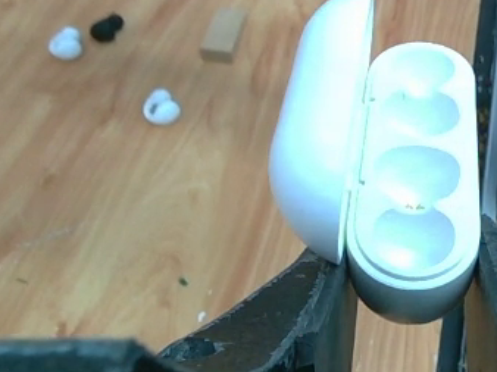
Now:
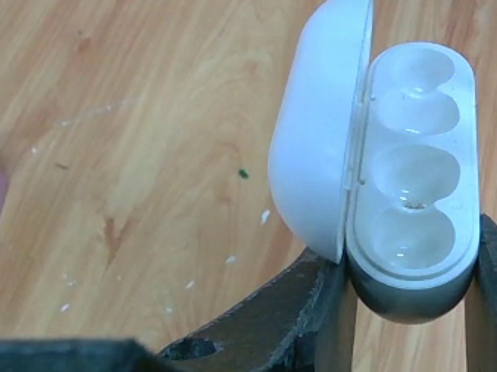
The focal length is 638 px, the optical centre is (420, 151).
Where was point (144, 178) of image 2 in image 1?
[95, 288]
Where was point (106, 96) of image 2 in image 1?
[65, 221]
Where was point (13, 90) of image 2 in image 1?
out of view
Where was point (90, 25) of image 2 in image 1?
[55, 163]
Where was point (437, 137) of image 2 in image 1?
moved
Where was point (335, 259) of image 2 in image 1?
on the gripper
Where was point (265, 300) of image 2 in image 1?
on the gripper
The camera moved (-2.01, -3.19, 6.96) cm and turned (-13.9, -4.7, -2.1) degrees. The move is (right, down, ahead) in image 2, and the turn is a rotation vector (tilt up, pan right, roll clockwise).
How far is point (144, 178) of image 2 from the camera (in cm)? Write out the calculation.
Match in image 1: (95, 288)
Lens distortion: small
Corrected for the turn = (95, 288) rotated by (13.9, 4.7, 2.1) degrees = (162, 119)
Shift in y = 119 - 178 = -59 px
Pixels from centre = 119 - 151 = -32 px
Depth = (focal length * move down - pixels from centre * move ahead) / shift = (638 * (-3.19) - (-32) * 6.96) / (-59) = (-2035.22 - (-222.72)) / (-59) = -1812.5 / (-59) = 30.7 cm
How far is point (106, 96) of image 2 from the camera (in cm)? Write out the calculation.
Match in image 1: (65, 221)
Lens distortion: small
Corrected for the turn = (65, 221) rotated by (13.9, 4.7, 2.1) degrees = (130, 54)
Shift in y = 54 - 96 = -42 px
Pixels from centre = 54 - 151 = -97 px
Depth = (focal length * move down - pixels from centre * move ahead) / shift = (638 * (-3.19) - (-97) * 6.96) / (-42) = (-2035.22 - (-675.12)) / (-42) = -1360.1 / (-42) = 32.4 cm
